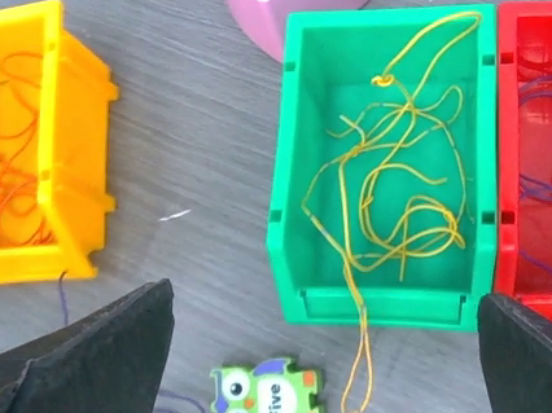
Q1. Would going 0.09 m forward leave the gripper's fingertips short of the owl toy? (Y/N)
A1. N

Q2. In this view, is the owl toy located to the right of the fingertips? (Y/N)
A2. N

